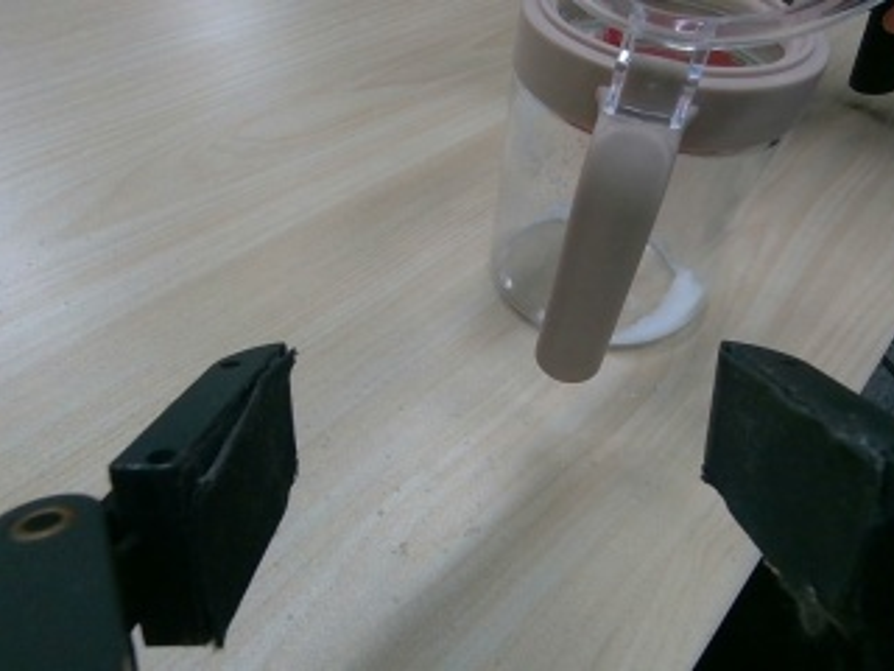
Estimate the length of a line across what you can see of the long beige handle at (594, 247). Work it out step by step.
Real span: about 1.7 cm
Edges: (564, 239), (639, 261)
Span in the image = sqrt((639 - 564)^2 + (261 - 239)^2) = 78 px
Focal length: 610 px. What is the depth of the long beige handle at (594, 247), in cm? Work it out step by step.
Depth = focal length * real span / span in the image = 610 * 1.7 / 78 = 13.3 cm
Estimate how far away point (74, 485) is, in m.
0.16
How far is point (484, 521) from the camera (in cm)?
15.9
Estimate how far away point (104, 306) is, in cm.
19.8
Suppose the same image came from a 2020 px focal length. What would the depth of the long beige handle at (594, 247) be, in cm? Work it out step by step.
Depth = focal length * real span / span in the image = 2020 * 1.7 / 78 = 44.0 cm
